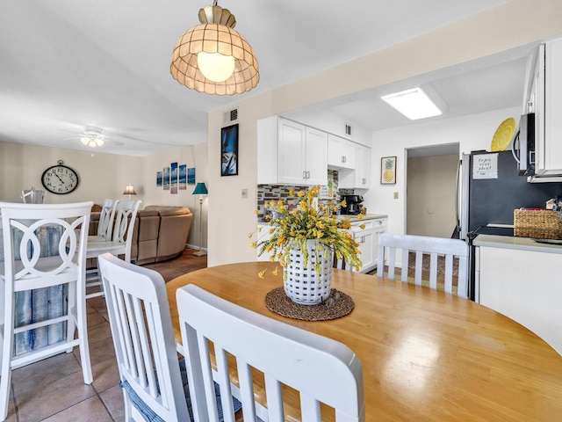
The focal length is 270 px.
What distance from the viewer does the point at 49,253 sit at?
6.61ft

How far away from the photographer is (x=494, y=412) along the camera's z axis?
53 centimetres

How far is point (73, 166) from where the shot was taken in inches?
256

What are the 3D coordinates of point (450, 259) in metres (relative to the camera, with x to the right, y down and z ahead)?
(0.80, 0.23, 1.28)

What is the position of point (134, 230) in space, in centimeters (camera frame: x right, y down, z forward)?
(-227, 31, 418)

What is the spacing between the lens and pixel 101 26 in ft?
6.23

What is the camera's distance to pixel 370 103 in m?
3.36

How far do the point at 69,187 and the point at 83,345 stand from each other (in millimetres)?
6306

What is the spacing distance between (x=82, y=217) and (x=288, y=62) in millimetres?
1989

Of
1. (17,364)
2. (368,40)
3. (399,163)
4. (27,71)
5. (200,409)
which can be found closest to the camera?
(200,409)

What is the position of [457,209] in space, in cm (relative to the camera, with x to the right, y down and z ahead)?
(193, -1, 294)

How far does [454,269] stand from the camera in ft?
13.4

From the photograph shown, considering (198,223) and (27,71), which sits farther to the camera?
(198,223)

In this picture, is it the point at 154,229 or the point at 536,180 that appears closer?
the point at 536,180

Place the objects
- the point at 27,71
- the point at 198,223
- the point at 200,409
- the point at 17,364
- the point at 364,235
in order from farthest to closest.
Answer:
1. the point at 198,223
2. the point at 364,235
3. the point at 27,71
4. the point at 17,364
5. the point at 200,409

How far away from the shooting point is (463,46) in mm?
1808

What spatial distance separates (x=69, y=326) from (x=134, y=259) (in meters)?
2.53

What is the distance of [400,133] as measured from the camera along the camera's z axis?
4.34 meters

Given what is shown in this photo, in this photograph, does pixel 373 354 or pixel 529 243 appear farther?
pixel 529 243

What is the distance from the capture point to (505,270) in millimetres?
1695

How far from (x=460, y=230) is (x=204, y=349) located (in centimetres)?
291

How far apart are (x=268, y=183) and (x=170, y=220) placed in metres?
2.44

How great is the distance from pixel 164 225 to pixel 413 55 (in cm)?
416
